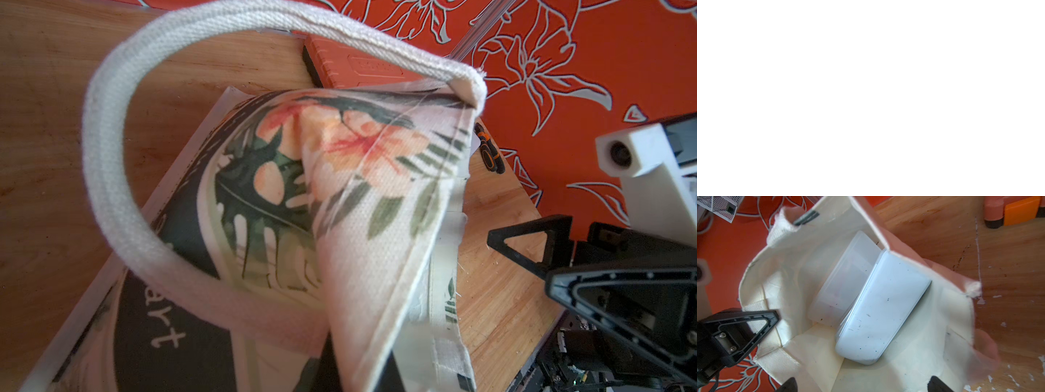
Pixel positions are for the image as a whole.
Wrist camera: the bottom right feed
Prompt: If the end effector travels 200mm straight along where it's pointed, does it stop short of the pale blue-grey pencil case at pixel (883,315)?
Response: no

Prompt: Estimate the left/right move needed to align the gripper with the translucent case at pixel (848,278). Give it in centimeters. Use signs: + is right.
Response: -3.2

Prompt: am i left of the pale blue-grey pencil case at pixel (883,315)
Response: yes

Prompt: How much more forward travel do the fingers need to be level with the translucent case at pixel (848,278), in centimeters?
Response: 19.5

